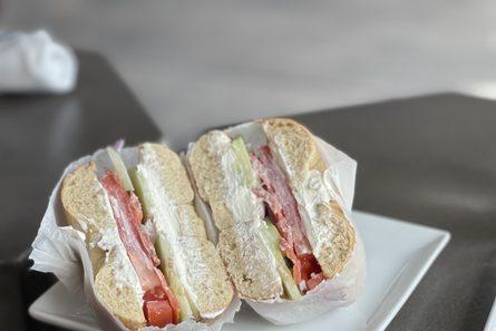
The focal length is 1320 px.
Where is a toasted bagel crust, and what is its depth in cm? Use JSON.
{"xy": [103, 261], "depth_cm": 78.2}
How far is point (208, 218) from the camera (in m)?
0.826
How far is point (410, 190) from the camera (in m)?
0.959
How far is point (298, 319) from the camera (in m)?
0.780
